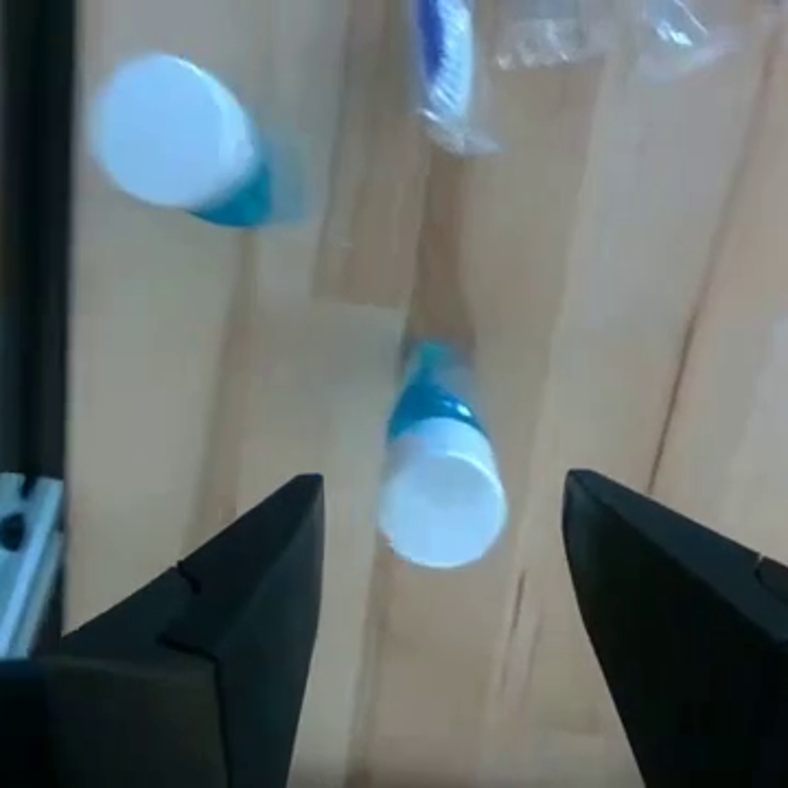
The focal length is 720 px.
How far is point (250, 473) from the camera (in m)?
0.220
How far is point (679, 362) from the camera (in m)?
0.211
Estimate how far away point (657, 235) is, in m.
0.202
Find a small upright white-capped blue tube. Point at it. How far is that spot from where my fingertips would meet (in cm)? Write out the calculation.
Where the fingertips would meet: at (458, 512), depth ≈ 10.9 cm
Small upright white-capped blue tube: at (441, 487), depth ≈ 12.5 cm
Ahead = object depth - fingertip depth = 12.5 - 10.9 = 1.6 cm
Right of the fingertips ≈ -0.1 cm
Down from the fingertips ≈ -0.2 cm
Distance = √(ahead² + right² + down²) = √(1.6² + (-0.1)² + (-0.2)²) = 1.6 cm
